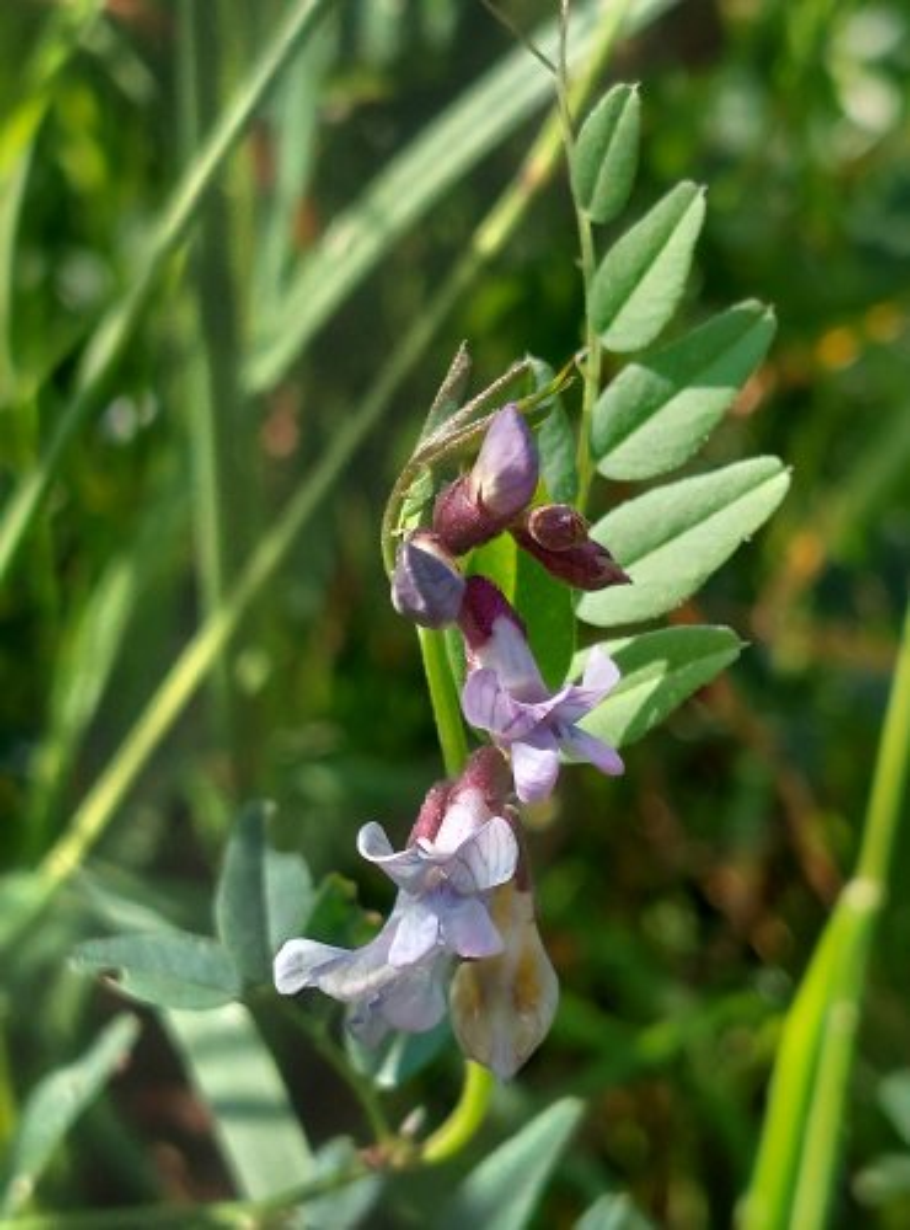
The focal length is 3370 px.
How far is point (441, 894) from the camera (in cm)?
19.2
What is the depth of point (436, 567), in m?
0.190
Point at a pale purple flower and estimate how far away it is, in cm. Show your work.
Location: (416, 916)
Edges: (350, 1024), (488, 761)
Apparent size = sqrt((488 - 350)^2 + (1024 - 761)^2) = 297 px
Actual size ≈ 1.7 cm
Depth = focal length * actual size / apparent size = 3370 * 1.7 / 297 = 19.3 cm
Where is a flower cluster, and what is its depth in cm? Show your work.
Location: (478, 810)
Edges: (429, 1027), (517, 412)
Apparent size = sqrt((517 - 429)^2 + (1027 - 412)^2) = 621 px
Actual size ≈ 3.6 cm
Depth = focal length * actual size / apparent size = 3370 * 3.6 / 621 = 19.5 cm
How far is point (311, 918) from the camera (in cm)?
23.3
